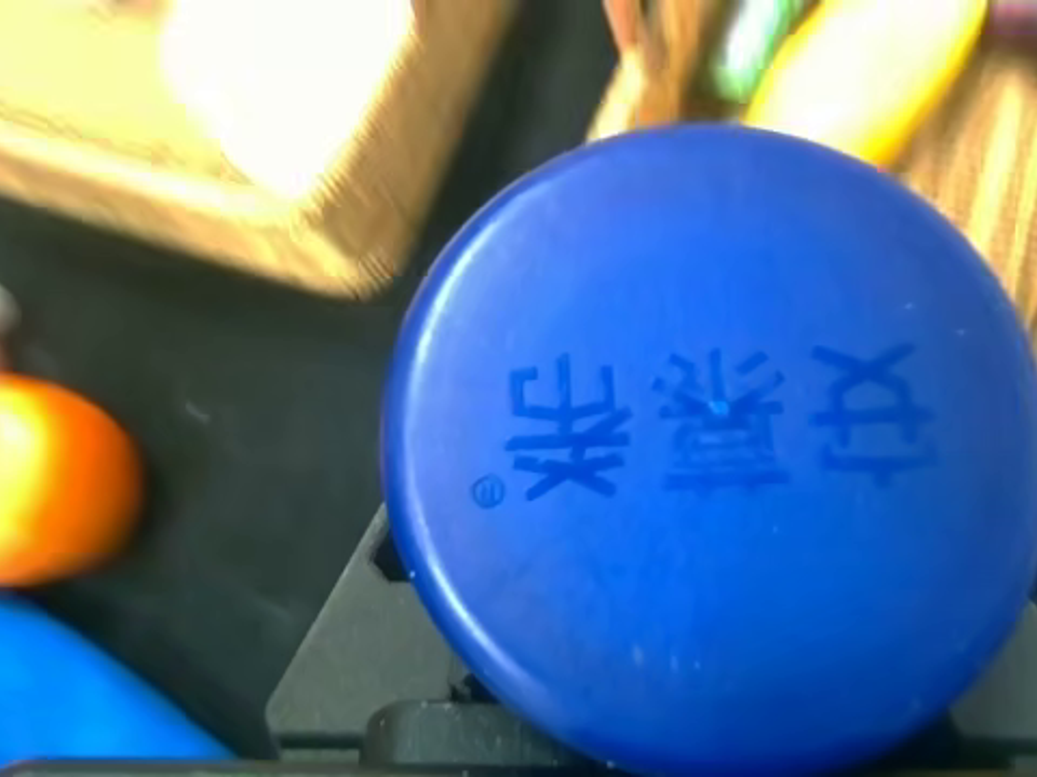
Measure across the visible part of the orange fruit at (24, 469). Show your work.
Physical span ≈ 7.4 cm
Edge pixels: (24, 378), (24, 583)
Apparent span = 583 - 378 = 205 px
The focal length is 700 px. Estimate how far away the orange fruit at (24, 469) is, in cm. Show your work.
Distance = focal length * physical span / apparent span = 700 * 7.4 / 205 = 25.3 cm
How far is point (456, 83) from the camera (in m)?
0.302
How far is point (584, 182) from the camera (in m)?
0.072
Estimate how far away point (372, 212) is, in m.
0.270
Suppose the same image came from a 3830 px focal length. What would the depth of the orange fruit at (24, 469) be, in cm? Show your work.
Distance = focal length * physical span / apparent span = 3830 * 7.4 / 205 = 138.3 cm
